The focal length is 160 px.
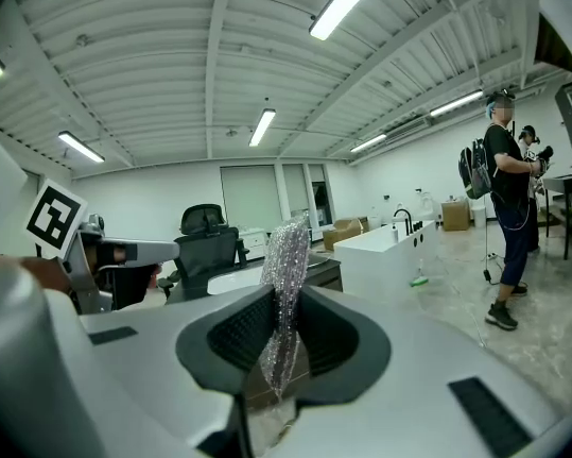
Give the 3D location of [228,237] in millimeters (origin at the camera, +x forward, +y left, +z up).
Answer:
(1161, 424, -68)

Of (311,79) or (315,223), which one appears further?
(315,223)

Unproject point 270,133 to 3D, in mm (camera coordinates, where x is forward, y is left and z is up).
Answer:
(3193, 369, 2127)

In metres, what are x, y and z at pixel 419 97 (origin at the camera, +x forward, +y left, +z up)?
(1.920, -2.636, 2.480)

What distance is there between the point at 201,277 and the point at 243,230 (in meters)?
3.138

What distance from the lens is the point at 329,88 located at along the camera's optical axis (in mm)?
1916

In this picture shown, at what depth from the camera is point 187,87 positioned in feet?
4.650

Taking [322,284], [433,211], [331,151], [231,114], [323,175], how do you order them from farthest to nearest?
[323,175] > [331,151] > [433,211] > [231,114] > [322,284]

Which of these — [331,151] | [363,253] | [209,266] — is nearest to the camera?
[209,266]

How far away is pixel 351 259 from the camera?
1.679 m

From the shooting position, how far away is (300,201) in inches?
191.58

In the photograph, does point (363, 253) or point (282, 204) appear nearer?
point (363, 253)

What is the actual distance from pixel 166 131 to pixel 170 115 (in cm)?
49.4

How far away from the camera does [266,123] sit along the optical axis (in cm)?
224.7

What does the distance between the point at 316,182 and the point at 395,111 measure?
121.40 inches

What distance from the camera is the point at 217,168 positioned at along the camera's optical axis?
3701 millimetres

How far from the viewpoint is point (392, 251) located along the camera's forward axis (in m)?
1.353

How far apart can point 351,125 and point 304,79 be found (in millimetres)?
2115

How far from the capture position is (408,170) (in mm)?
3836

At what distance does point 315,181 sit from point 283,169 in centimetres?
116.5

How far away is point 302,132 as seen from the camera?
115.03 inches

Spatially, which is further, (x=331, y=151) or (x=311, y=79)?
(x=331, y=151)

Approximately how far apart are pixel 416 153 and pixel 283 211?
13.812ft
